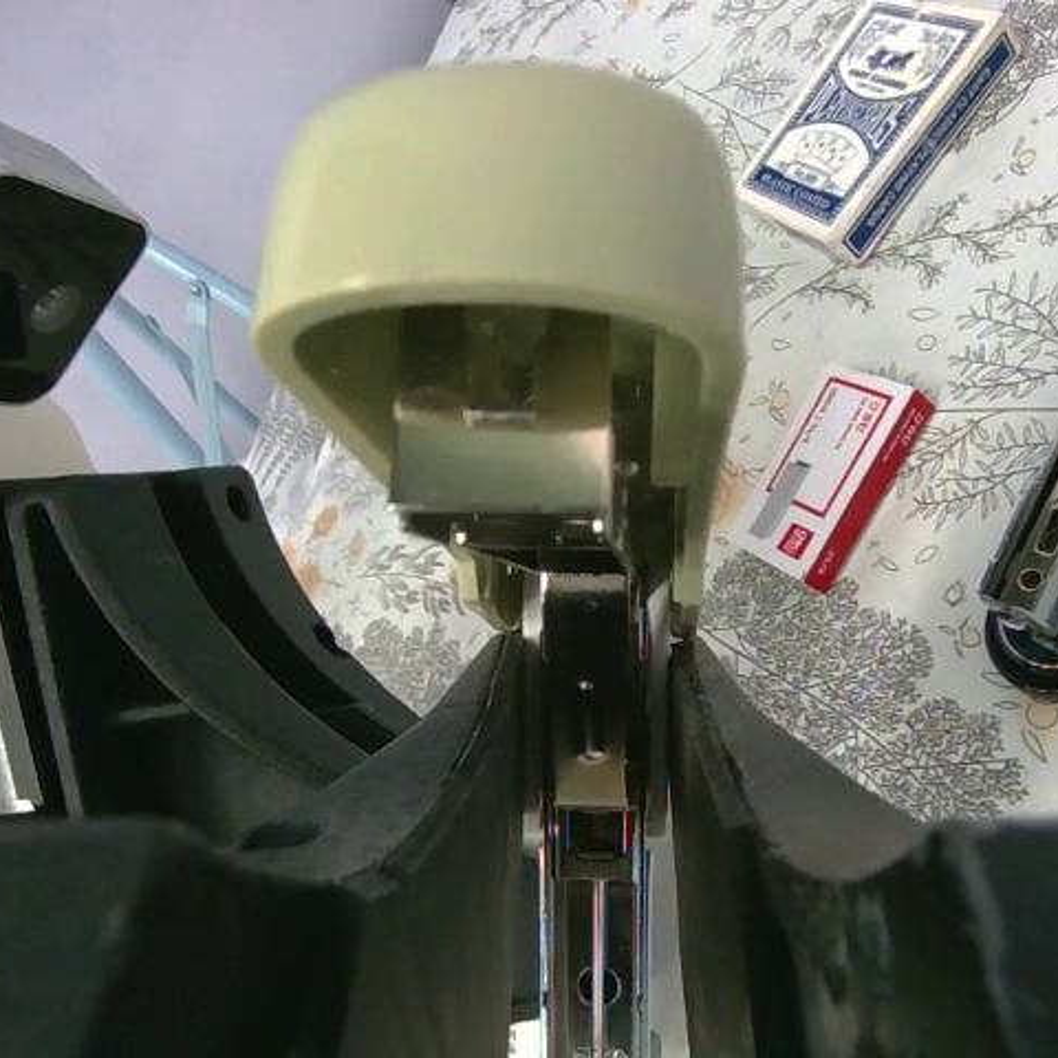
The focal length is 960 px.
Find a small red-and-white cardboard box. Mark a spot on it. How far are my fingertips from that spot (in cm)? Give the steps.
Where the fingertips would meet: at (599, 657), depth ≈ 14.9 cm
Small red-and-white cardboard box: at (799, 527), depth ≈ 29.8 cm
Ahead = object depth − fingertip depth = 29.8 − 14.9 = 14.9 cm
Right of the fingertips ≈ 6.2 cm
Down from the fingertips ≈ -2.2 cm
Straight-line distance = √(ahead² + right² + down²) = √(14.9² + 6.2² + (-2.2)²) = 16.3 cm
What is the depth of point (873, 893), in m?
0.042
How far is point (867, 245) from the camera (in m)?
0.331
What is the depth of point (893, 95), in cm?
32.8
